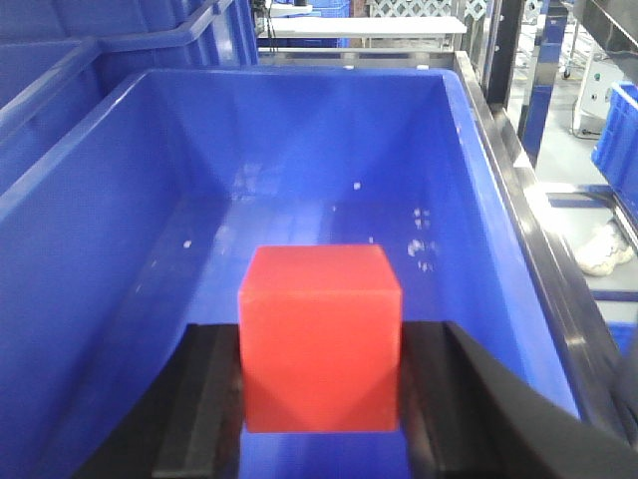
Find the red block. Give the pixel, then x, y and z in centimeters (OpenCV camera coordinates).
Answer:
(321, 333), at (0.0, 2.3, 10.5)

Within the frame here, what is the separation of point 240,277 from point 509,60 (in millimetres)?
648

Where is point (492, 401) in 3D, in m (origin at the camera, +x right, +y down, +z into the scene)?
(0.027, 0.028, 0.079)

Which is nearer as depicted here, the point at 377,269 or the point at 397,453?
the point at 377,269

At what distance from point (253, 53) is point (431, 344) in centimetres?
85.7

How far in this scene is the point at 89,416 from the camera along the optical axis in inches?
15.87

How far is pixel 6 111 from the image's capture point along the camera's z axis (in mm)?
425

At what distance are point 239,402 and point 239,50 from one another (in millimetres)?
760

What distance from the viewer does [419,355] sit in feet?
0.330

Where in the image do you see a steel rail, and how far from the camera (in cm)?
(543, 240), 52.3 cm

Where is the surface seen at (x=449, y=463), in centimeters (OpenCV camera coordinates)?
(1.9, 3.5, 7.4)

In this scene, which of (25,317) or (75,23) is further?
(75,23)

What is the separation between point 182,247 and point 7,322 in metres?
0.231

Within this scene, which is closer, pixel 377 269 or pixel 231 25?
pixel 377 269

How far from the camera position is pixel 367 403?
0.111 meters

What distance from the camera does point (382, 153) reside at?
0.593 meters

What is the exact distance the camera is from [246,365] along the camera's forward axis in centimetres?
10.7

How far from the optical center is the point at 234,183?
63.0 centimetres

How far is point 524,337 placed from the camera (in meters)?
0.251
